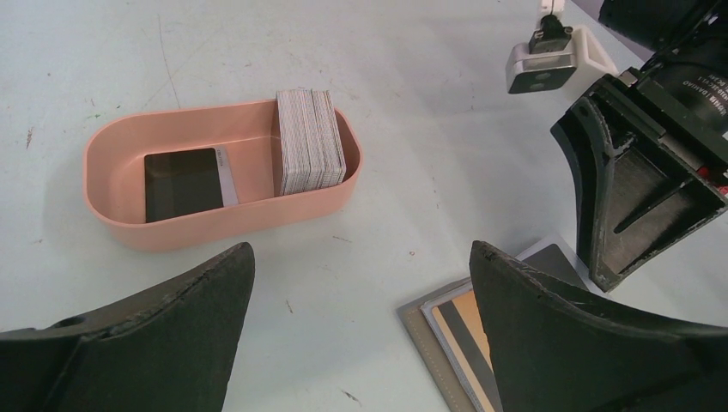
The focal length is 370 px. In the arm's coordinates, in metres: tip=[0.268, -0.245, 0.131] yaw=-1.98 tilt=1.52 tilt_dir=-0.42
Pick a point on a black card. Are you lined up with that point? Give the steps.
Black card: pixel (180, 172)
Where the gripper would land, going straight down: (327, 341)
Offset right in the image ≈ -0.126 m
Offset up in the image ≈ 0.122 m
Image right, in the arm's axes = (cos(yaw), sin(yaw)) = (cos(-1.98), sin(-1.98)) = (-0.398, -0.917)
Image up, in the arm's axes = (-sin(yaw), cos(yaw)) = (0.917, -0.398)
Move = offset right × image right + offset up × image up = -0.126 × (-0.398, -0.917) + 0.122 × (0.917, -0.398) = (0.162, 0.067) m
Target = tip + move = (0.268, -0.245) + (0.162, 0.067) = (0.430, -0.178) m
Length of the move = √(0.162² + 0.067²) = 0.175 m
Lined up (within 0.02 m)? 0.175 ≥ 0.02, so no
